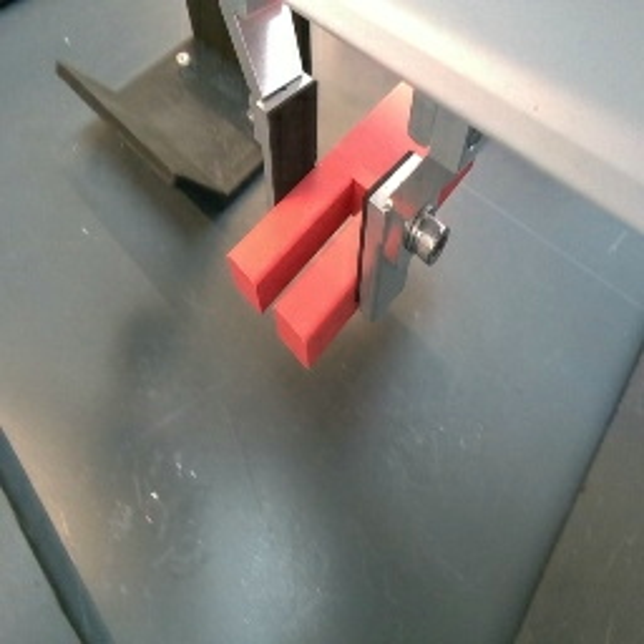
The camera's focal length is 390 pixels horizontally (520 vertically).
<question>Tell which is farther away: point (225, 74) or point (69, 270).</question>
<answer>point (225, 74)</answer>
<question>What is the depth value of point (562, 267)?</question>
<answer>about 20.8 centimetres</answer>
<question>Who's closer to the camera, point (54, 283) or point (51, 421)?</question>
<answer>point (51, 421)</answer>
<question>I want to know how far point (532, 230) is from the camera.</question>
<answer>about 22.0 centimetres</answer>
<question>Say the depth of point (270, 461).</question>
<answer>about 17.3 centimetres</answer>
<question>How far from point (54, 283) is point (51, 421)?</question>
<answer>about 6.5 centimetres</answer>
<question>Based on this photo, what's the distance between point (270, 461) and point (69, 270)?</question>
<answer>about 14.6 centimetres</answer>
